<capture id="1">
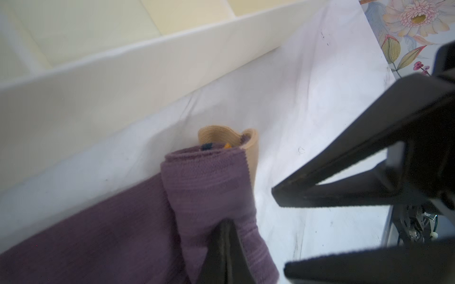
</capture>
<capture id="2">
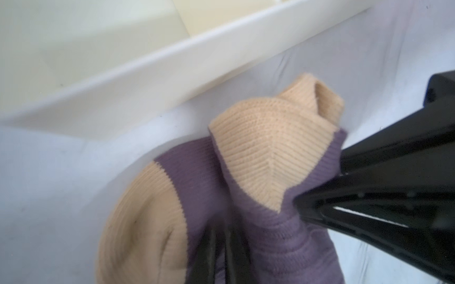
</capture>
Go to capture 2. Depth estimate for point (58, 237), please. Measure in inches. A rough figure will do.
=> The distance from the camera to point (58, 237) is 3 inches.
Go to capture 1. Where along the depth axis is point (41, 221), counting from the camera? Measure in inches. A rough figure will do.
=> Point (41, 221) is at a depth of 3 inches.
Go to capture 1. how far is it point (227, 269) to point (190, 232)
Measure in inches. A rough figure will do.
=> Point (227, 269) and point (190, 232) sit about 1 inch from each other.
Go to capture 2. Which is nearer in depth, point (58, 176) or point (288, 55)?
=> Of point (58, 176) and point (288, 55), nearest the camera position is point (58, 176).
